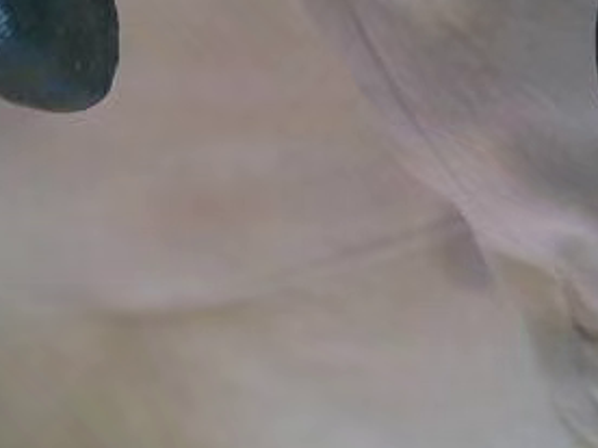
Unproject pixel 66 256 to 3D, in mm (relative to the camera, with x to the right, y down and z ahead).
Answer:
(-114, 16, 426)

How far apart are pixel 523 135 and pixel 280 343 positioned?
0.285 m

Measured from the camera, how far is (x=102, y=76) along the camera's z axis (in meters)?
0.102

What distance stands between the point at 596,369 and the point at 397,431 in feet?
0.864

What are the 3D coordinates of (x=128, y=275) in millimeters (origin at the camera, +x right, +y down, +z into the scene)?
(-81, 25, 418)

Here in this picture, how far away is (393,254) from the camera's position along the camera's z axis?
1.124 feet

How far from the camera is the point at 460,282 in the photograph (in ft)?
1.114

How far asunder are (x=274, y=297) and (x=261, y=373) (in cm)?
5.7

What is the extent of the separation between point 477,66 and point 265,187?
0.727 feet

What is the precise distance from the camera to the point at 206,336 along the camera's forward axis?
1.391 ft

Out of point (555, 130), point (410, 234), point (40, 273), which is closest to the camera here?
point (555, 130)

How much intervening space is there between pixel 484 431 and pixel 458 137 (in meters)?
0.279

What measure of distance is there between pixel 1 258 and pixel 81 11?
39.0 centimetres

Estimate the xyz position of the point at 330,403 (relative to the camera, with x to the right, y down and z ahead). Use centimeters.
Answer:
(1.5, 8.5, 42.1)

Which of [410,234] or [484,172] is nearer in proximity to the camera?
[484,172]

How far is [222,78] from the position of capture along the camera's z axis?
31.6cm

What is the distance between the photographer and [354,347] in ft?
1.275

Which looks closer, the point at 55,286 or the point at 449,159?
the point at 449,159

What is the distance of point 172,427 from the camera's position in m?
0.489

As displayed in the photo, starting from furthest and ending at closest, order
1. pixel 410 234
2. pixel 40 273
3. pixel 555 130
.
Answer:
pixel 40 273, pixel 410 234, pixel 555 130

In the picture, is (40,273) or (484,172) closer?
(484,172)

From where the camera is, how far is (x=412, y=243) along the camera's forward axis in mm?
336

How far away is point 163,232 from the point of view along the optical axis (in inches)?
15.21
